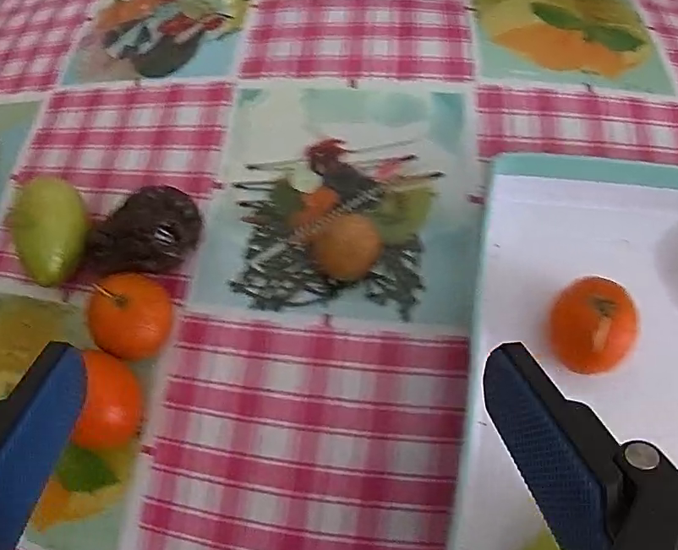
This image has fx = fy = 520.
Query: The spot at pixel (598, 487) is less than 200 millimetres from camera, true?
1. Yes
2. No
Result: 1
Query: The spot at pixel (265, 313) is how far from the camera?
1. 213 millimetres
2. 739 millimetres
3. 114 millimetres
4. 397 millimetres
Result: 1
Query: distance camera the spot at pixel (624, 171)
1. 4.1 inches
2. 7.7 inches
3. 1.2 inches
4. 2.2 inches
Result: 2
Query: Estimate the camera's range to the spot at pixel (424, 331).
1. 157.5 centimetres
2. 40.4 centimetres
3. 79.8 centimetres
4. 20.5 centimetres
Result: 4
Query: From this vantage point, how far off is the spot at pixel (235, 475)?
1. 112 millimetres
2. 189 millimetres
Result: 2
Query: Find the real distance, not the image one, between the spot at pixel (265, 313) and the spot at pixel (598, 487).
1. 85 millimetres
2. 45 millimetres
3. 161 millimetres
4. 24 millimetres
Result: 3
